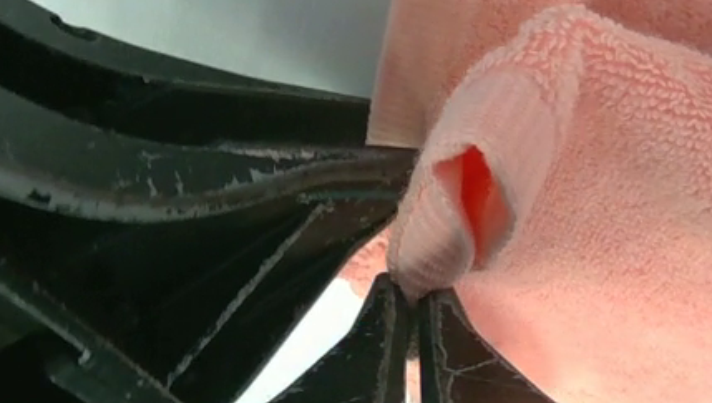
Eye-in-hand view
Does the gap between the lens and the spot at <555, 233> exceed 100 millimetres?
Yes.
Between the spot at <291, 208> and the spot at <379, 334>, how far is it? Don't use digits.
Forty-seven millimetres.
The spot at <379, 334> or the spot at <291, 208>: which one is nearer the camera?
The spot at <379, 334>.
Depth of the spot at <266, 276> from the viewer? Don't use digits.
One hundred fifty-one millimetres.
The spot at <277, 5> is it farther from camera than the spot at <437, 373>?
Yes.
